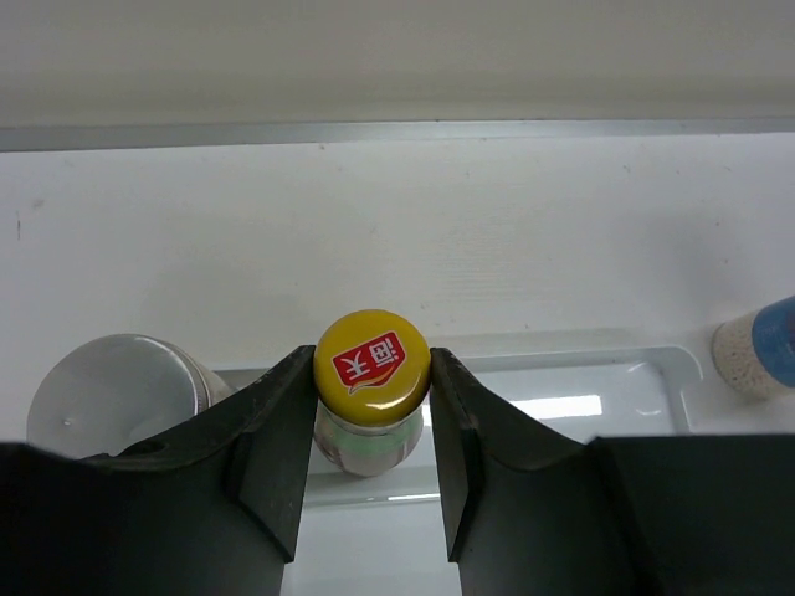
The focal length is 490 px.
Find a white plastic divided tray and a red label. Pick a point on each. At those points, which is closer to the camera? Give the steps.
White plastic divided tray: at (365, 543), depth ~ 29.3 cm
Red label: at (368, 365), depth ~ 13.1 cm
Compare the depths: 13.1 < 29.3
Answer: red label
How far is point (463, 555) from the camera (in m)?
0.077
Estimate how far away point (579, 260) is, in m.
0.367
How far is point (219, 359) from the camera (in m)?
0.325
